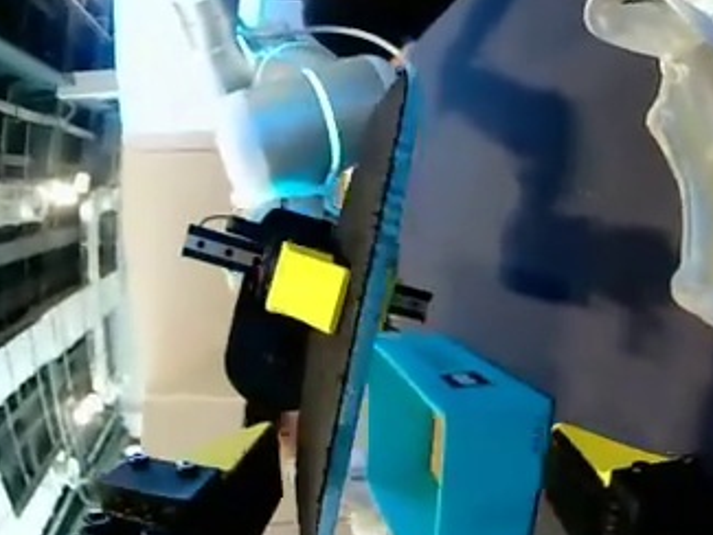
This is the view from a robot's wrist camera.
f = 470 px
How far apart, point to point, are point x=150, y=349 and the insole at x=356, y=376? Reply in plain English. Roughly 280.3 cm.
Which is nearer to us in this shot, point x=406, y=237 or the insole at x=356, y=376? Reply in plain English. Going with the insole at x=356, y=376.
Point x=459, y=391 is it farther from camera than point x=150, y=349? no
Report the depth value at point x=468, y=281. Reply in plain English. The depth is 74.1 cm.
